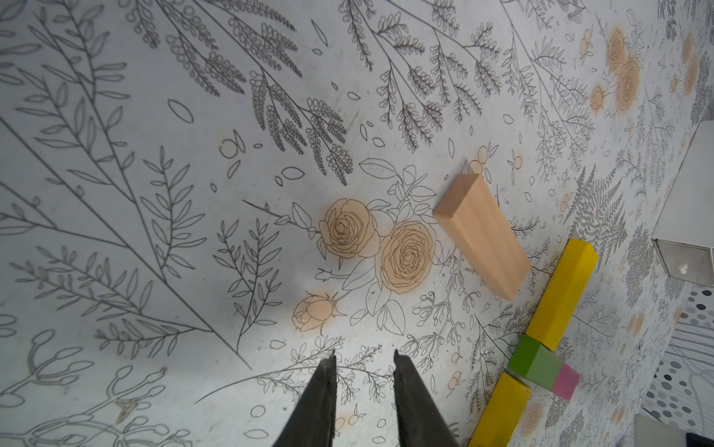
Looking at this photo, what's the depth of the tan block at 482,235? Answer in inches. Write numbers in words. -> six inches
Looking at this photo, what's the depth of point 325,385? Answer in inches. Write numbers in words. -> three inches
Looking at this photo, what's the depth of point 344,219? Answer in inches. Write numbers in words. -> five inches
